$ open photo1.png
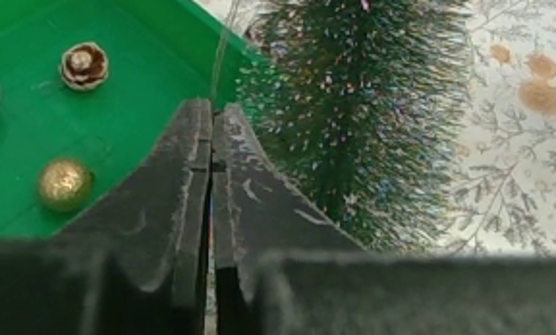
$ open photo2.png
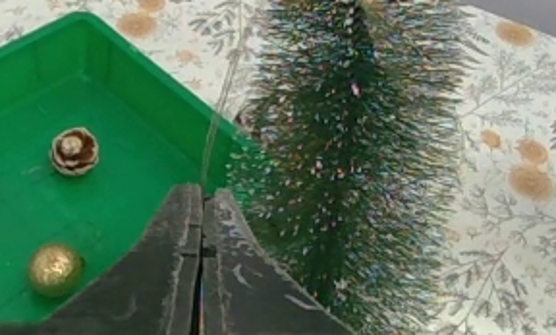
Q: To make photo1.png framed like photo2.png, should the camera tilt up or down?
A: up
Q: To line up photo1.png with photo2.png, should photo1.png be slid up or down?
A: down
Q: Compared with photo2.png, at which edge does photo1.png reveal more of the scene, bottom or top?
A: bottom
